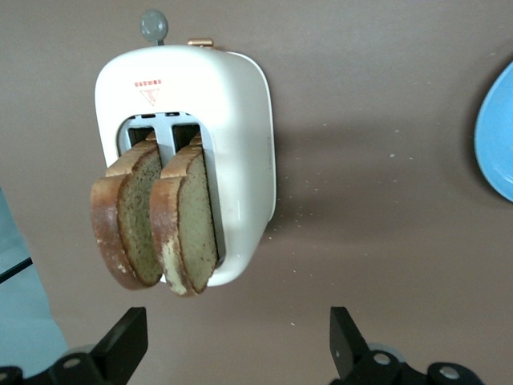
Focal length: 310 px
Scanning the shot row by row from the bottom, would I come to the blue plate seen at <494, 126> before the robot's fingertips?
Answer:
no
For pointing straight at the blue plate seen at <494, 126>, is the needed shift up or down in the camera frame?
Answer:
up
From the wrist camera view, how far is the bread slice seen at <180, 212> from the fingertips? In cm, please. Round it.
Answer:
8 centimeters
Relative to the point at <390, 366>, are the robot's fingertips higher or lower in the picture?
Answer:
higher
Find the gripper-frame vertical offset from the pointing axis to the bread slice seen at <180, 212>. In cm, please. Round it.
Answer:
up: 5 centimeters
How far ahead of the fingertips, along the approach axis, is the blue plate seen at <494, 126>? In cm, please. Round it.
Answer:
18 centimeters
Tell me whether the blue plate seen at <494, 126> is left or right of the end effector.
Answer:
right
